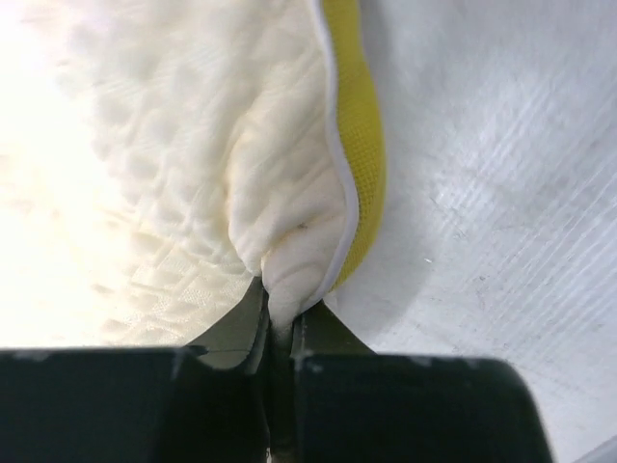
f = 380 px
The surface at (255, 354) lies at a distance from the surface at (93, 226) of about 0.173 metres.
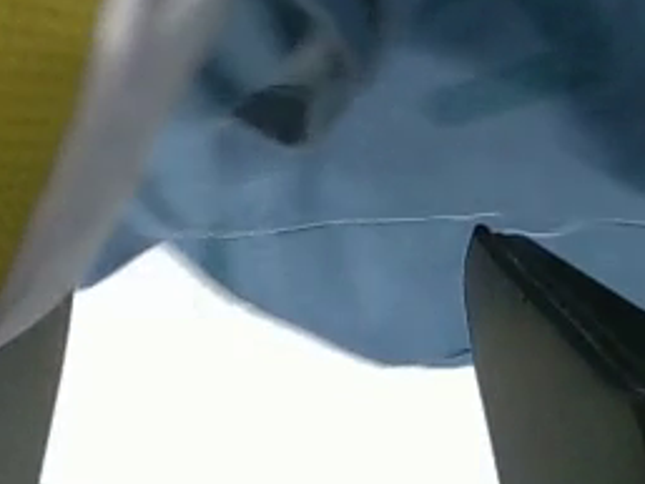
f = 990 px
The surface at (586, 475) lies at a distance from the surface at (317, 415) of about 0.194 metres.
